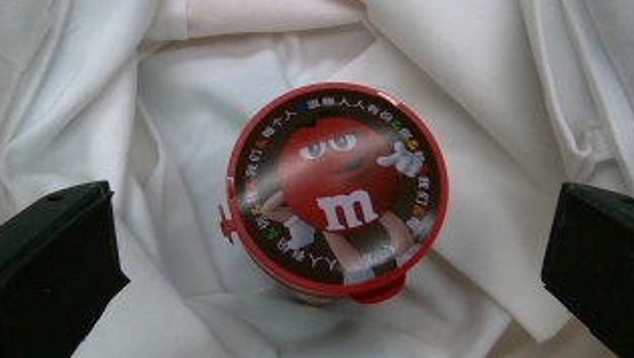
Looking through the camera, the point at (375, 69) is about 22.4 centimetres away.
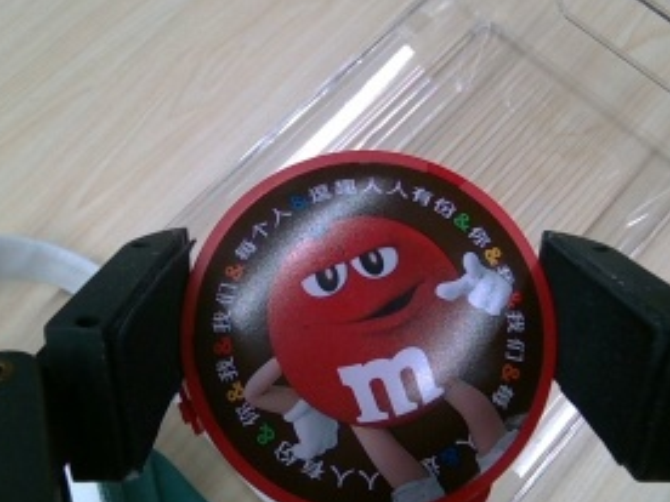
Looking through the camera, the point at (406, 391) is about 7.9 centimetres away.
